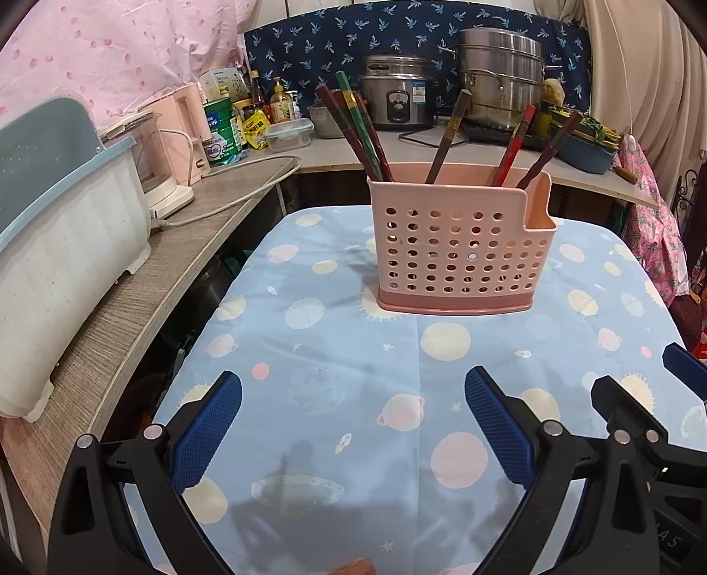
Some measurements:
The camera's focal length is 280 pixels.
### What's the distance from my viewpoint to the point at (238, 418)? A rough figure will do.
0.23 meters.

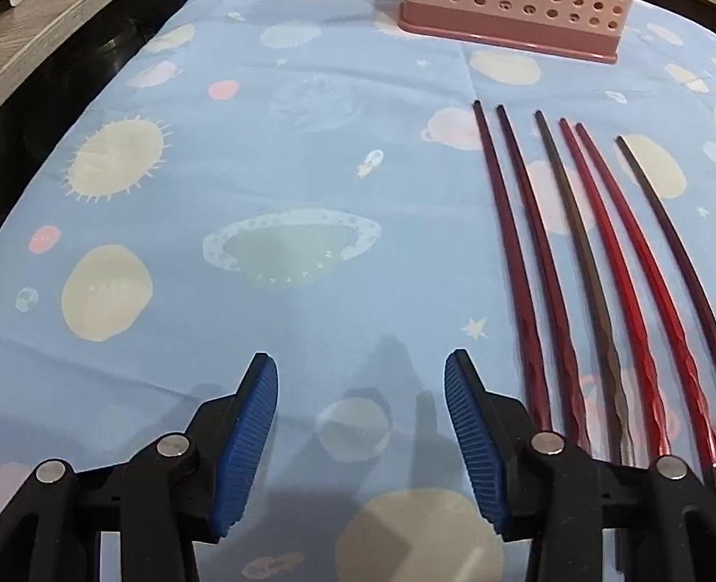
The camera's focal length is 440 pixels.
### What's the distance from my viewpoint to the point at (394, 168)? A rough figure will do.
0.20 meters.

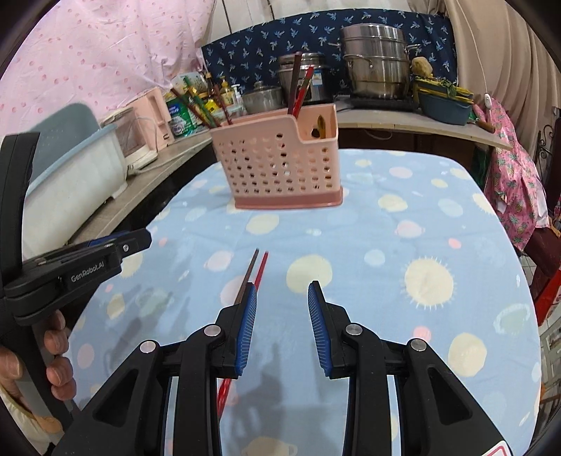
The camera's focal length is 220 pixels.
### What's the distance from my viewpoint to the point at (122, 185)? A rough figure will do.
0.44 meters.

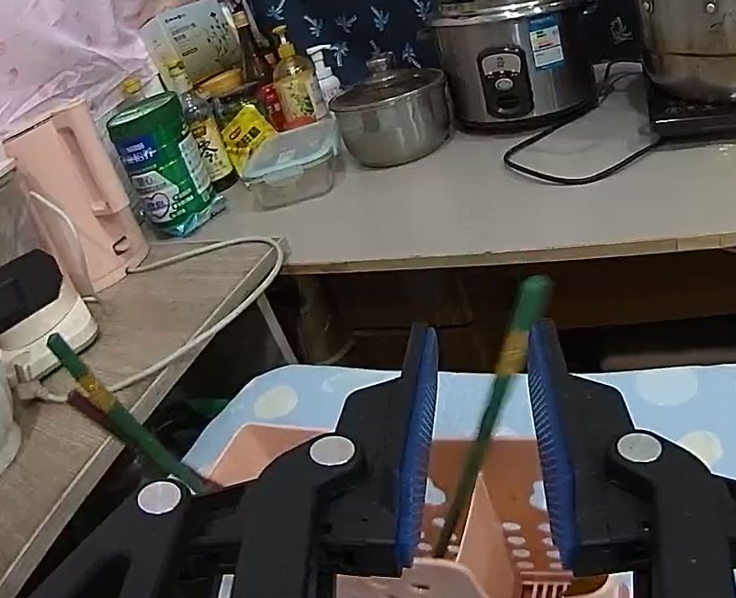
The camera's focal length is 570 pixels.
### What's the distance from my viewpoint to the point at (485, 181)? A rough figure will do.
0.70 meters.

